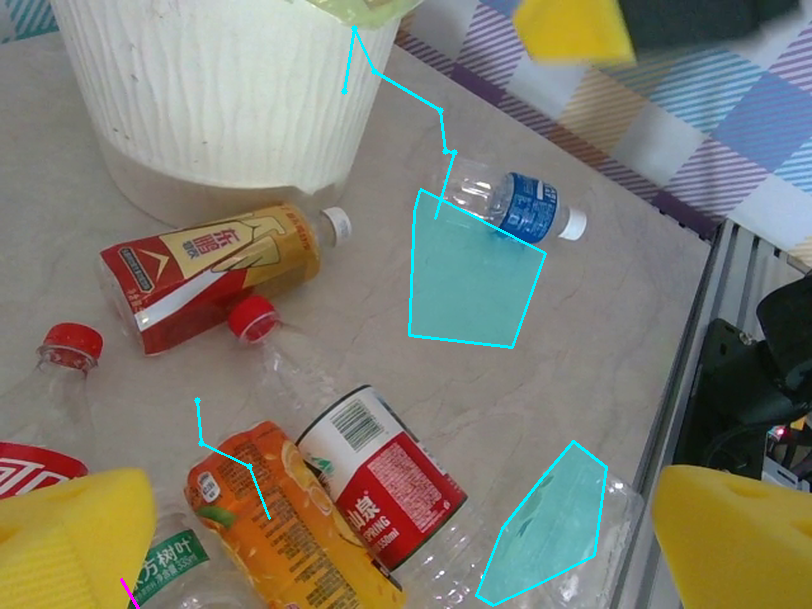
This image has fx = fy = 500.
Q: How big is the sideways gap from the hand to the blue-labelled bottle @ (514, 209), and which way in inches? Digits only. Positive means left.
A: -4.3
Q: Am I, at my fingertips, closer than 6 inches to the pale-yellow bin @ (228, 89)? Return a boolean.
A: false
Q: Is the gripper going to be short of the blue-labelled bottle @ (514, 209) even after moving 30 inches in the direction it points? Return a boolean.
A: false
